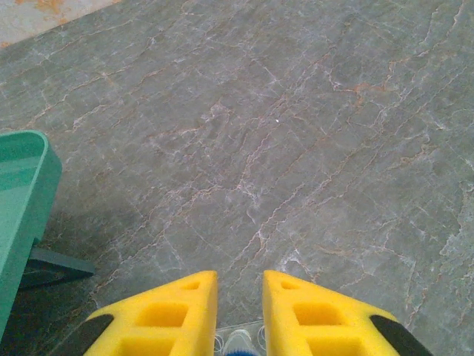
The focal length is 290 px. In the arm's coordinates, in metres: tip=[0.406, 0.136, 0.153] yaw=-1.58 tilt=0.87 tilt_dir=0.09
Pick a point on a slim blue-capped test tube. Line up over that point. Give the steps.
Slim blue-capped test tube: at (238, 345)
Spot straight below the gripper: (261, 294)
Offset right in the picture: about -0.015 m
Offset up in the picture: about -0.031 m
Picture right, in the arm's axes = (cos(yaw), sin(yaw)) = (cos(-1.58), sin(-1.58)) = (-0.009, -1.000)
Picture up, in the arm's axes = (-sin(yaw), cos(yaw)) = (1.000, -0.009)
Move = offset right * picture right + offset up * picture up = -0.015 * (-0.009, -1.000) + (-0.031) * (1.000, -0.009) = (-0.031, 0.015) m
Goal = tip + move = (0.406, 0.136) + (-0.031, 0.015) = (0.375, 0.151) m
Length of the move = sqrt((-0.031)^2 + 0.015^2) = 0.034 m
Already lined up (within 0.02 m)? 0.034 >= 0.02, so no
